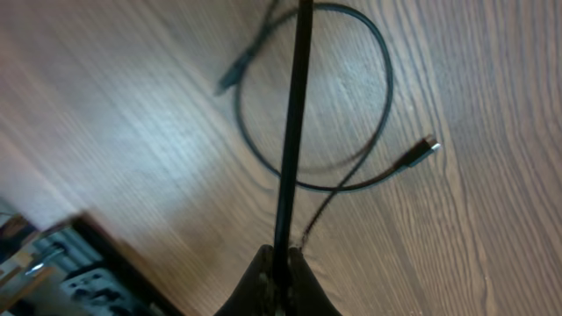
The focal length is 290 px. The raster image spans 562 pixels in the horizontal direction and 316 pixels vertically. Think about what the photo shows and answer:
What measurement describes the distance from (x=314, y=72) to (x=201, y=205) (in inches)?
6.90

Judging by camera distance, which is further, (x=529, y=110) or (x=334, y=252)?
(x=334, y=252)

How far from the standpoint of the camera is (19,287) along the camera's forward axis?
0.299m

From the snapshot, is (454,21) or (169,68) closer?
(454,21)

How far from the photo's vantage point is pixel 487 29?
20.2 cm

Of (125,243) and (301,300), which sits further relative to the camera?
(125,243)

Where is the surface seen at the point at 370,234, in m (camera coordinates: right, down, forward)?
(0.093, 0.080, 0.299)

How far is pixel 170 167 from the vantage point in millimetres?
276

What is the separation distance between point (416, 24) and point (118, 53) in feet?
0.756

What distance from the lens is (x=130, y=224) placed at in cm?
31.6

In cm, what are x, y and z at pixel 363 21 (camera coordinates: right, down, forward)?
(5.9, -9.9, 20.5)

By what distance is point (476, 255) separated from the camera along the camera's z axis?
0.995 ft

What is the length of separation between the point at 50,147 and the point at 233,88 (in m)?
0.196

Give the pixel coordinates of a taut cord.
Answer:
(294, 132)

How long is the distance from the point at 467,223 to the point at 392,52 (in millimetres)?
192

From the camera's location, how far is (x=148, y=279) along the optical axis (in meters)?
0.358

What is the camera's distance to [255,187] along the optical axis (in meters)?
0.280

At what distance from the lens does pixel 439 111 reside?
233 millimetres
